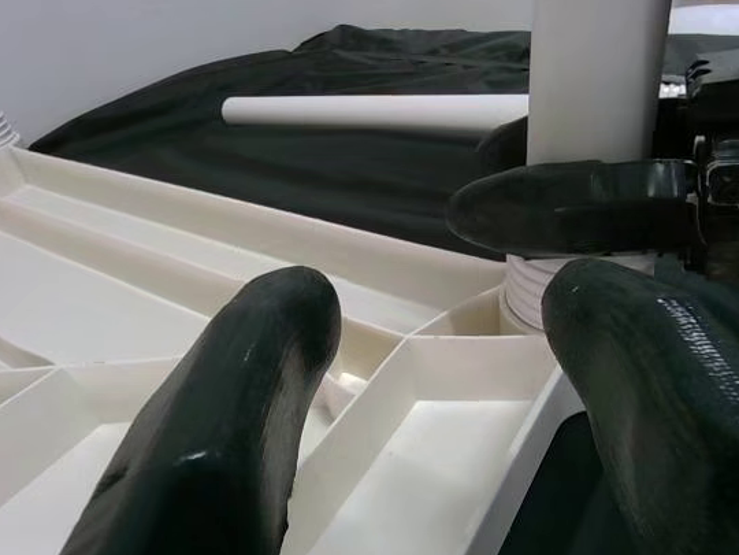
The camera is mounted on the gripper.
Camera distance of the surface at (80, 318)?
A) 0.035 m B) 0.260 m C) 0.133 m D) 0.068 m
B
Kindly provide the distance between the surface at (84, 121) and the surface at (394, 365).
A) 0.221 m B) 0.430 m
B
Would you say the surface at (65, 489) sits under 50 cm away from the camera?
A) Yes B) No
A
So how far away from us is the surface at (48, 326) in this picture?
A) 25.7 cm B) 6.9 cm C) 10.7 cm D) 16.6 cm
A
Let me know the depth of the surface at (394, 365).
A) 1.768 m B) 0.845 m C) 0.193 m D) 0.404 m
C
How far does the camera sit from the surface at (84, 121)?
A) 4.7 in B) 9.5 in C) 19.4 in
C
